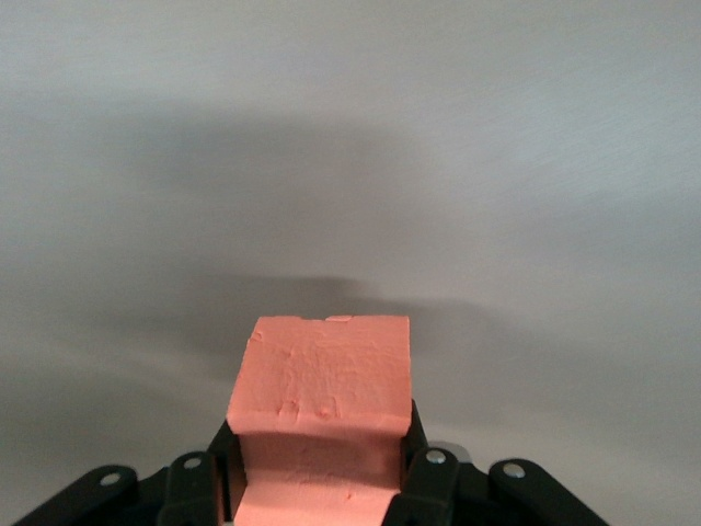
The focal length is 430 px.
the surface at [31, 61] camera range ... 23.0cm
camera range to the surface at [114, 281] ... 26.0cm
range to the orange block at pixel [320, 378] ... 14.3cm
